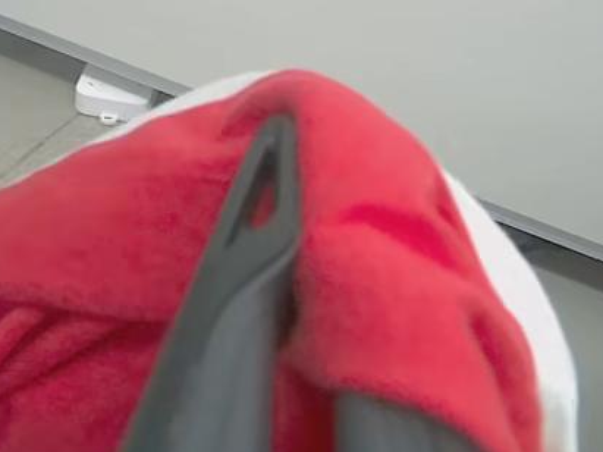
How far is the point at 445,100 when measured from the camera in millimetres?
686

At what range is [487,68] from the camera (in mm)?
645

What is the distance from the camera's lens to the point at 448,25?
63.0 centimetres

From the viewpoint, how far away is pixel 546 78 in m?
0.630

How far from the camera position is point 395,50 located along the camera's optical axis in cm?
66.7

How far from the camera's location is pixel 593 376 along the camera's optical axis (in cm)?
72.6

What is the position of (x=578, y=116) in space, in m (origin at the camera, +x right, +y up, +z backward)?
(0.254, 0.100, -0.646)

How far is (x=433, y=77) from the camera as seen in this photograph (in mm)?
671

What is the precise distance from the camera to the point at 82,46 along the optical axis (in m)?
0.812

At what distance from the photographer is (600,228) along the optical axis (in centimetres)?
72.2
